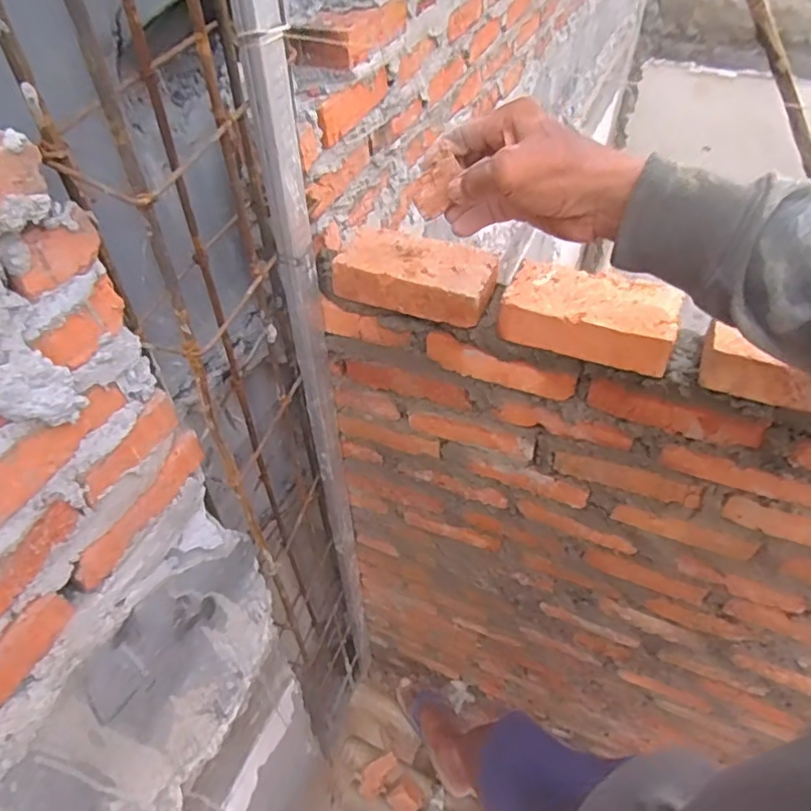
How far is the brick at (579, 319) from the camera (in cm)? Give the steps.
Endpoints: (503, 293), (677, 334)
Actual size ≈ 16.6 cm
Size in pixels = √((677 − 503)² + (334 − 293)²) = 179 px
Focal length ≈ 600 px
Distance from the camera = focal length × actual size ÷ size in pixels = 600 × 16.6 ÷ 179 = 55.6 cm
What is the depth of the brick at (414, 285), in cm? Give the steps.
Endpoints: (334, 258), (492, 295)
Actual size ≈ 16.4 cm
Size in pixels = √((492 − 334)² + (295 − 258)²) = 162 px
Distance from the camera = focal length × actual size ÷ size in pixels = 600 × 16.4 ÷ 162 = 60.7 cm
